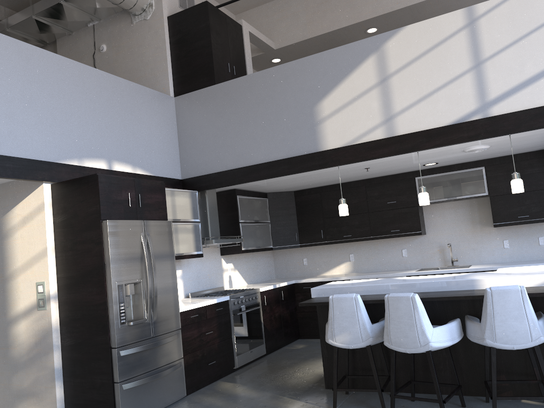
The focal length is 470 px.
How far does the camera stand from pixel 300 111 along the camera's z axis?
5334 mm

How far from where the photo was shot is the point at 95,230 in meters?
4.11

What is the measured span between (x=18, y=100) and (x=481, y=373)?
4.62 meters

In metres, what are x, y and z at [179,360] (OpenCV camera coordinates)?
(-0.91, 1.47, 4.64)

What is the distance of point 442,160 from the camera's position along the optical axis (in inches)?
237

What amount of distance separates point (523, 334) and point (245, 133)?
3643 millimetres

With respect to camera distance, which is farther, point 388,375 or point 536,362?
point 388,375

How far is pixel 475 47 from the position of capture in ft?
14.7

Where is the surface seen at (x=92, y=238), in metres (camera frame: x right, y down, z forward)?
(-1.57, 0.24, 4.12)

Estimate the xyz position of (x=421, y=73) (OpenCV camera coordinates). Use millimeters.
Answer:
(1499, -1386, 4723)

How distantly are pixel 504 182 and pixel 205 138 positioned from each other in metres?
3.91

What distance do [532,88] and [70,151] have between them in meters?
4.38

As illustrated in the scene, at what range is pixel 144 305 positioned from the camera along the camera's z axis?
429 cm

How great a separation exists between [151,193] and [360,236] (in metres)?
3.49

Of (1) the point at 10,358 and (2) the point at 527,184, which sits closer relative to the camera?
(1) the point at 10,358

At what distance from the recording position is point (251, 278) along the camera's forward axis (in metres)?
7.34

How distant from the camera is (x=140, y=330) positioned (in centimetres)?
422

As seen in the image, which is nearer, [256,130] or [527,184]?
[256,130]

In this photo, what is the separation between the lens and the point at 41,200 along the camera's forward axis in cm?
434

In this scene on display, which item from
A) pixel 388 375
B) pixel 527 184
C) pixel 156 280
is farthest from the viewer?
pixel 527 184

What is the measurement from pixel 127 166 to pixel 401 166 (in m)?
3.43

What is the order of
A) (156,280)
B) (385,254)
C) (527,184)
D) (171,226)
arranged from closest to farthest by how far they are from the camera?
(156,280) < (171,226) < (527,184) < (385,254)

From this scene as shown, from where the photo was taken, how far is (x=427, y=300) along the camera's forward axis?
370 cm
